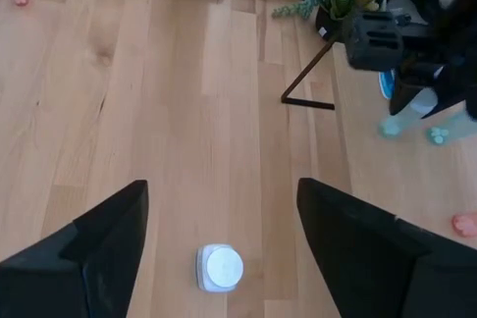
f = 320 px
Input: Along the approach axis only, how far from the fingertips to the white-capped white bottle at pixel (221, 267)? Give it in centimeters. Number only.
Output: 16.1
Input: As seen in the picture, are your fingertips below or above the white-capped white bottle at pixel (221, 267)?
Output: above
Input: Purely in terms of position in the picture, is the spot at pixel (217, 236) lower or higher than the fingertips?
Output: lower
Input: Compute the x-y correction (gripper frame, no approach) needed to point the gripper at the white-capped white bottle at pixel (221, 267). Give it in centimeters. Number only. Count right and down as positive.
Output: [1.4, 18.4]
